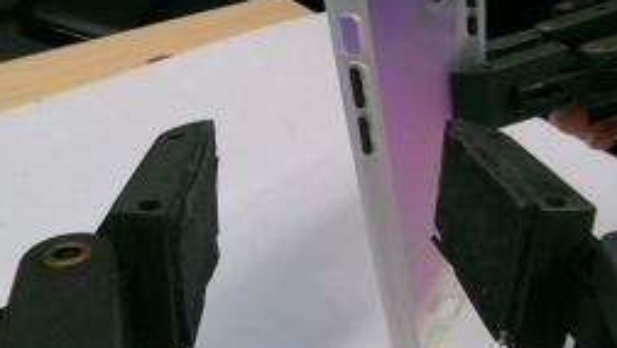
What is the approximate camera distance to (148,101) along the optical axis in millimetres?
450

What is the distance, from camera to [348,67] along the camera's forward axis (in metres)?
0.125

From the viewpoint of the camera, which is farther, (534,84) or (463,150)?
(534,84)

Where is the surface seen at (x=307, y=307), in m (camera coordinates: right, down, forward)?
(-0.001, 0.082, 0.329)

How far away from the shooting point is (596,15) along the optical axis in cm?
20.2

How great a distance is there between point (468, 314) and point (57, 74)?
16.09 inches

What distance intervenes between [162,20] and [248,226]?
0.620m

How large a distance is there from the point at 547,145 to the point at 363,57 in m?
0.461

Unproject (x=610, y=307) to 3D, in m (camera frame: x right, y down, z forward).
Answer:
(0.039, 0.017, 0.070)

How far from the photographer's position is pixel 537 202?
78mm

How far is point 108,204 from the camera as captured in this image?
1.171ft

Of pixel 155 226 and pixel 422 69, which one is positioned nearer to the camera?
pixel 155 226

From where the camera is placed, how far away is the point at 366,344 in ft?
1.042

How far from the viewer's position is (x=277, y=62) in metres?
0.542

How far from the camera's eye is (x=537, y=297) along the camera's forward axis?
82mm

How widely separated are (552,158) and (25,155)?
1.496ft

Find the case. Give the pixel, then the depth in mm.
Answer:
(402, 128), 151 mm

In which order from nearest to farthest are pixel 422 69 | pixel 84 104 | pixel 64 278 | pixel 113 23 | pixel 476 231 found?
1. pixel 64 278
2. pixel 476 231
3. pixel 422 69
4. pixel 84 104
5. pixel 113 23
